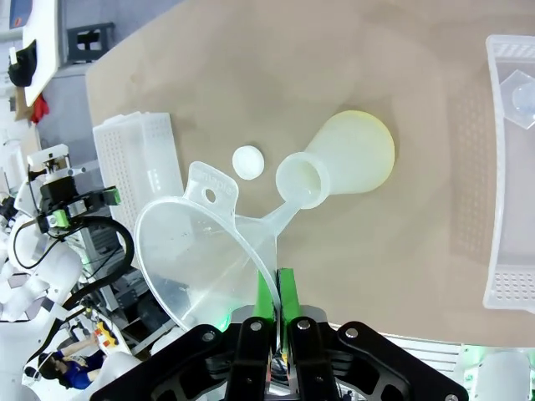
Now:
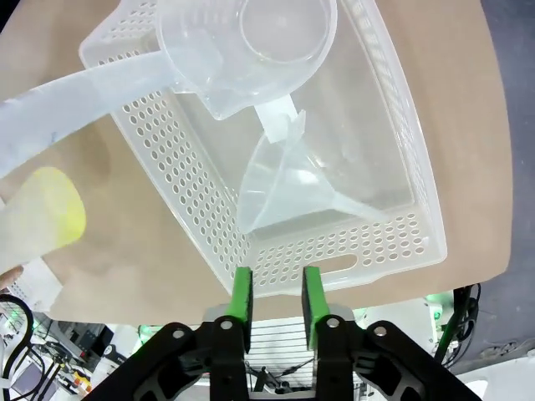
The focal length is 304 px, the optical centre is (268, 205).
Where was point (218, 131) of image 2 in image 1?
[519, 159]
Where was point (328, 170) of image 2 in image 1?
out of view
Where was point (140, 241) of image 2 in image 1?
[370, 227]
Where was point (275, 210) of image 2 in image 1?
[523, 240]
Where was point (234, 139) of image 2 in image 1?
[527, 172]
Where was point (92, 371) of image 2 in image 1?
[120, 329]
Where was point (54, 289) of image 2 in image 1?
[185, 239]
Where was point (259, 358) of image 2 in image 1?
hidden
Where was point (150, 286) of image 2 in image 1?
[338, 275]
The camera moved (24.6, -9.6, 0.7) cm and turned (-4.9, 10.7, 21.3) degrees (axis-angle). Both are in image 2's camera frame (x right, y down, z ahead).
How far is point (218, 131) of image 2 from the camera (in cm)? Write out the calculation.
In image 1: (519, 159)
Lens distortion: too large to triangulate
Depth: about 29.3 cm
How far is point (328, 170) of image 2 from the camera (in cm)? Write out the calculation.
In image 1: out of view, so can't triangulate
Depth: about 28.9 cm
